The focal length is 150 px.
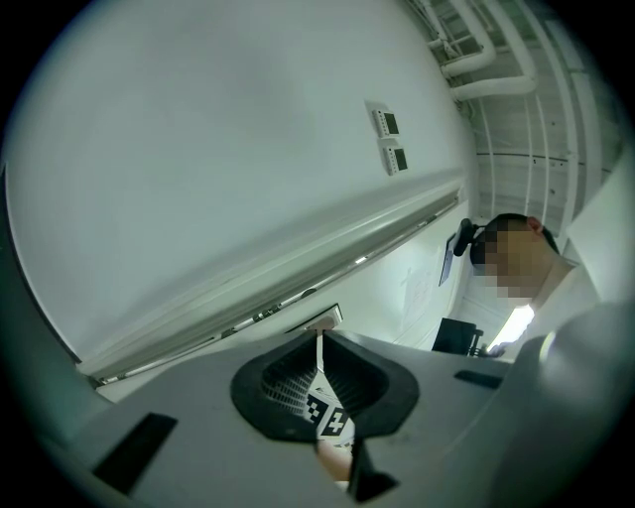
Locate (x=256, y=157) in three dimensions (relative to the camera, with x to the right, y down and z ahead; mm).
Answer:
(-124, -176, 234)

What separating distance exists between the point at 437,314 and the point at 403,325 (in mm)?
413

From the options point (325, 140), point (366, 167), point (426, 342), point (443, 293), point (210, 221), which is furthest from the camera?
point (426, 342)

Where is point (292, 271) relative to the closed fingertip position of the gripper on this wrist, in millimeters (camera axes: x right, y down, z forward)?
(-74, -13, 199)

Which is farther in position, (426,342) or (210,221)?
(426,342)

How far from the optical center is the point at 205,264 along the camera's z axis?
0.801 feet

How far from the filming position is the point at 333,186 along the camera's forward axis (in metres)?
0.311

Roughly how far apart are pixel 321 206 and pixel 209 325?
0.361 meters

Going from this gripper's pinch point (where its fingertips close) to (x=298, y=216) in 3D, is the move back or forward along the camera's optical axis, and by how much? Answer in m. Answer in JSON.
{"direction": "forward", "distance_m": 0.187}

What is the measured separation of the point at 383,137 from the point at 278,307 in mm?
502

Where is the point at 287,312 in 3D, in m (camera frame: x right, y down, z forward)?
(-0.080, 0.132, 0.312)

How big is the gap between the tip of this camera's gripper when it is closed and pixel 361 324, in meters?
0.394

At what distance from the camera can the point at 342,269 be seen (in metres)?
0.348

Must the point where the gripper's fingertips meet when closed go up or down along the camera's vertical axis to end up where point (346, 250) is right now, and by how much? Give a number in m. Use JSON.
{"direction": "up", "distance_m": 0.058}

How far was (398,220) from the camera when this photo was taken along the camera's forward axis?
1.316 feet

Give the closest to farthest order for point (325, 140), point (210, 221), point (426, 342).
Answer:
1. point (210, 221)
2. point (325, 140)
3. point (426, 342)

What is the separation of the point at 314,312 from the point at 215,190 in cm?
33.1

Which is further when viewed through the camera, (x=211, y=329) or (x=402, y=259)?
(x=402, y=259)

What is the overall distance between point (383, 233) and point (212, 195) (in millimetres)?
400

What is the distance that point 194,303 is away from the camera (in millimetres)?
239

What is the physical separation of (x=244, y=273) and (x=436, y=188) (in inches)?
26.19

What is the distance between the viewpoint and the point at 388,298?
0.460m

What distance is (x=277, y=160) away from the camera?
0.251 metres

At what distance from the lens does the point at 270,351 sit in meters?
0.068

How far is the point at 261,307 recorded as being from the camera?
0.989 feet

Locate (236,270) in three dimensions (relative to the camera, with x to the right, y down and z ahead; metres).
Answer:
(-0.171, 0.035, 0.269)

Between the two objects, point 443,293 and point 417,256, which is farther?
point 443,293
